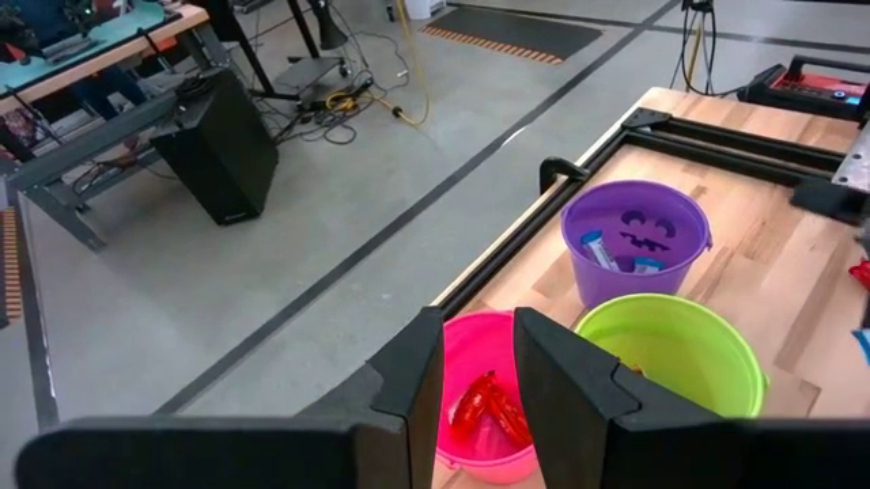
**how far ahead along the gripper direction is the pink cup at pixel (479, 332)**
Approximately 30.0 centimetres.

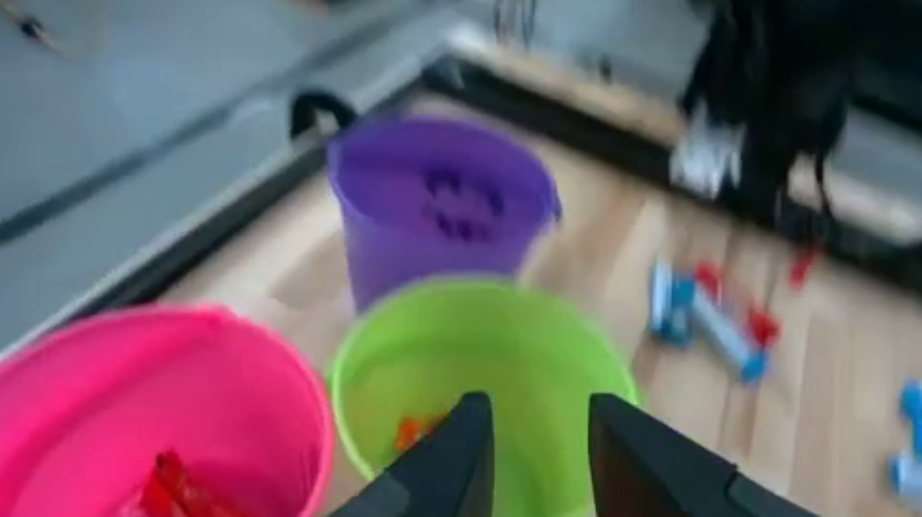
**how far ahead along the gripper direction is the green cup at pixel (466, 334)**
Approximately 23.9 centimetres.

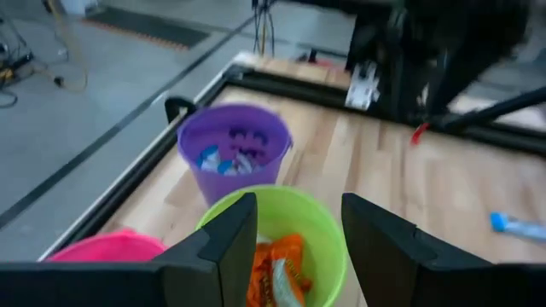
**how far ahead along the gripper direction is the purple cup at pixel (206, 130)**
Approximately 31.0 centimetres.

